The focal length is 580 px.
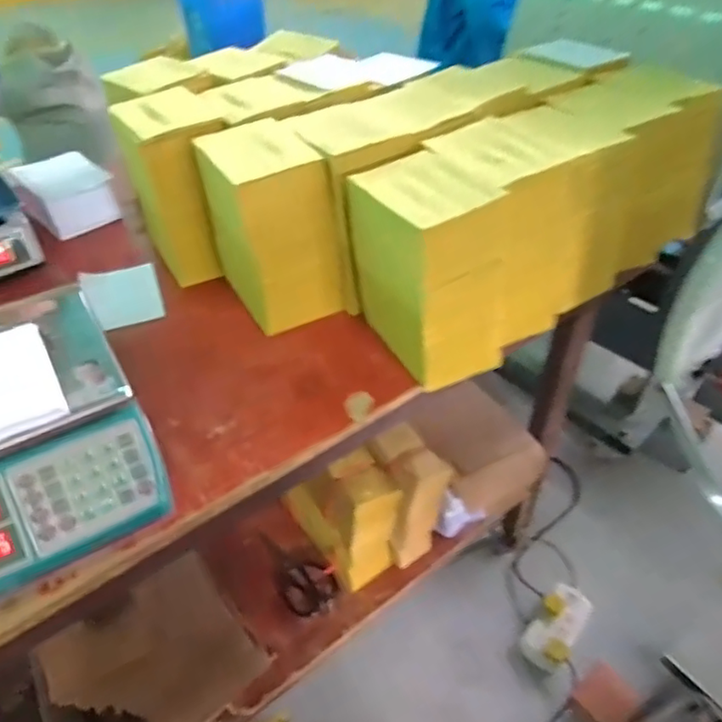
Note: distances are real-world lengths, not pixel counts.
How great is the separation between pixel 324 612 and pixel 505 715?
0.52 metres

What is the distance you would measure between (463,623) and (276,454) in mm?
915

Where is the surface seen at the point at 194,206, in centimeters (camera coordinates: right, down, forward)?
(-23.0, -21.4, 80.7)

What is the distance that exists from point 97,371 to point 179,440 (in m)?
0.12

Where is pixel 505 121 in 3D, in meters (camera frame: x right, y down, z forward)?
(0.187, -0.309, 0.751)

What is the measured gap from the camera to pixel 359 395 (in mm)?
708

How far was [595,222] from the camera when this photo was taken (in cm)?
74.3

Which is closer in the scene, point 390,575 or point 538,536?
point 390,575

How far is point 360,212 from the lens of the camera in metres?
0.68

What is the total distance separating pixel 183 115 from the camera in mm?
785

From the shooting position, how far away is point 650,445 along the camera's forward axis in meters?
1.48

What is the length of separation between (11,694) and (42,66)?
2.09 m

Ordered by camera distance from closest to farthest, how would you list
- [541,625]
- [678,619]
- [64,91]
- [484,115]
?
1. [484,115]
2. [678,619]
3. [541,625]
4. [64,91]

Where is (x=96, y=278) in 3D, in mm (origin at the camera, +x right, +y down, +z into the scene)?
(-392, -123, 861)

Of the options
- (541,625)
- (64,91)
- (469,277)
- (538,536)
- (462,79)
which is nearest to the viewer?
(469,277)

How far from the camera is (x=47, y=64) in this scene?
2.11m

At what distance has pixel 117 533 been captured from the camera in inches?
21.55

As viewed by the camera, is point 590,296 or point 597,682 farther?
point 597,682

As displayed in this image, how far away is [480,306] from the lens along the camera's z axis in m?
0.67

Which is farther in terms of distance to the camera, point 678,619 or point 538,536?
point 538,536

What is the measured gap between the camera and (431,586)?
136.7 cm

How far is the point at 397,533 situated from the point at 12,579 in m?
0.67

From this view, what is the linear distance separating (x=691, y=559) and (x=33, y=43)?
2653mm
